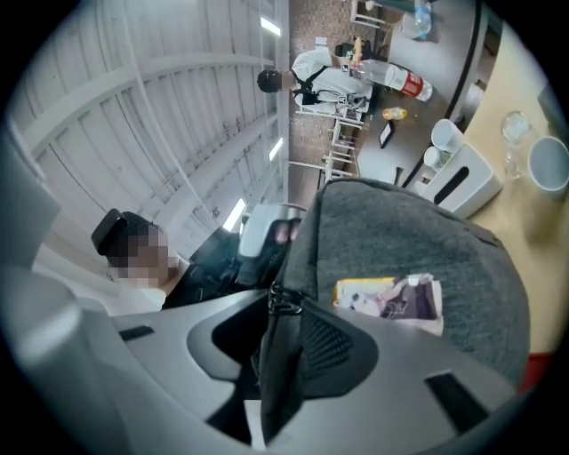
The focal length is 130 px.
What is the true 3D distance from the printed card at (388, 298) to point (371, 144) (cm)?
The 3D distance between the printed card at (388, 298) and point (371, 144) comes to 126.2 cm.
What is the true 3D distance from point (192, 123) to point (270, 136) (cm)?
The 3D distance between point (192, 123) and point (270, 136) comes to 251.9 cm.
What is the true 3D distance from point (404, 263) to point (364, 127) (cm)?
The 3D distance between point (404, 263) and point (364, 127) comes to 402.2 cm.
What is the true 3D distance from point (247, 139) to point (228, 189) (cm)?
The 3D distance between point (247, 139) and point (228, 189) comes to 109.4 cm.
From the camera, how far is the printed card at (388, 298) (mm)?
The distance from the camera to the printed card at (388, 298) is 61 mm.
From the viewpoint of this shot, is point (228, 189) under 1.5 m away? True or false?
False.
